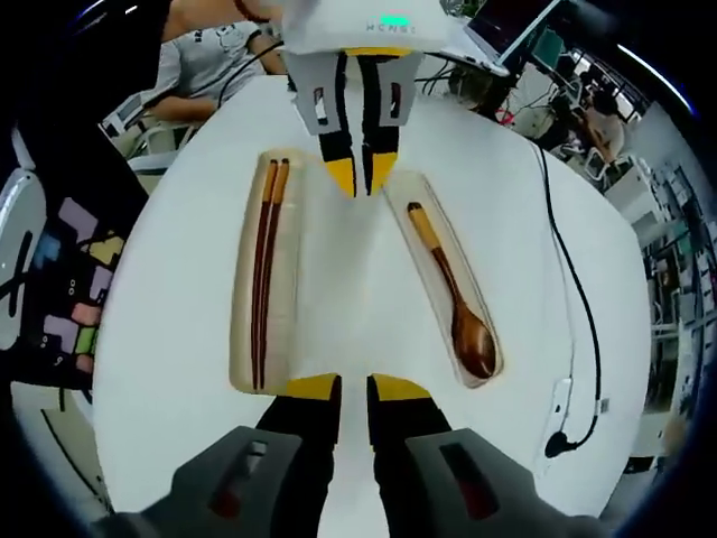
Where along the depth axis is pixel <500, 304>, counting from the camera?
A) 133 mm
B) 208 mm
C) 86 mm
D) 55 mm
B) 208 mm
Find the distance between pixel <410, 287> and the camera.
A) 51 mm
B) 206 mm
C) 102 mm
B) 206 mm
distance from camera to pixel <319, 370>?
A) 176 mm
B) 737 mm
C) 360 mm
A) 176 mm
How much further from the camera does pixel <378, 85> appear to be than pixel <287, 450>?
A) 42 mm
B) 72 mm
B) 72 mm
